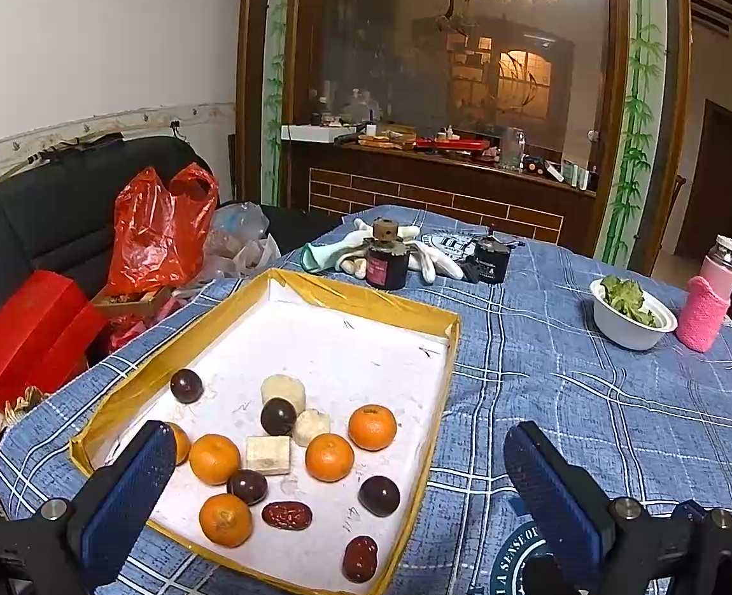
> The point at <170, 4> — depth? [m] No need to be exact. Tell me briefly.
Measured from the camera, the point at <170, 4> is 1.14 m away.
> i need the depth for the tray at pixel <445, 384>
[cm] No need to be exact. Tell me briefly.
The tray at pixel <445, 384> has a depth from the camera of 35 cm.
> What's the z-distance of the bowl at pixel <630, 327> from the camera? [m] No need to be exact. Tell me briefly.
The bowl at pixel <630, 327> has a depth from the camera of 0.42 m.
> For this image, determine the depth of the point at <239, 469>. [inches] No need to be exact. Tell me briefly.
The distance from the camera to the point at <239, 469> is 9 in.
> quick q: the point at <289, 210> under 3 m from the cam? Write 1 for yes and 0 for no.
1
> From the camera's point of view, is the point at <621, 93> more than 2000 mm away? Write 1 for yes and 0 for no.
0
